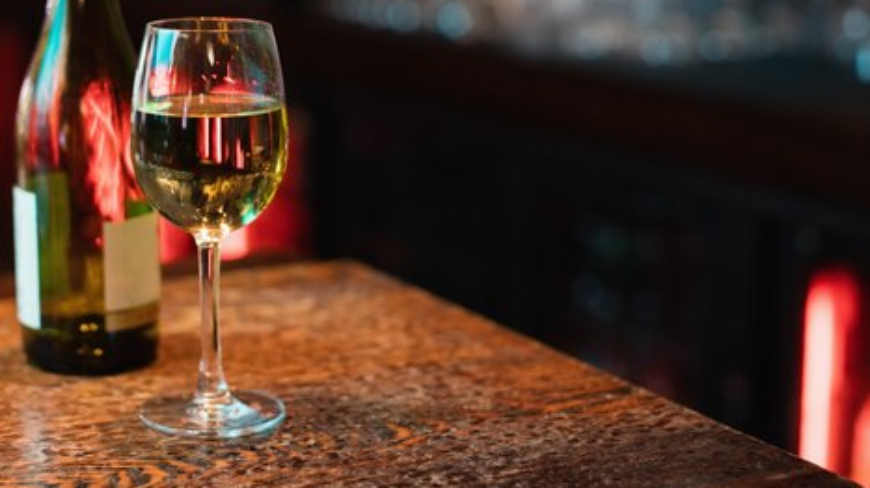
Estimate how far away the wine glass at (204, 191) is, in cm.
95.1
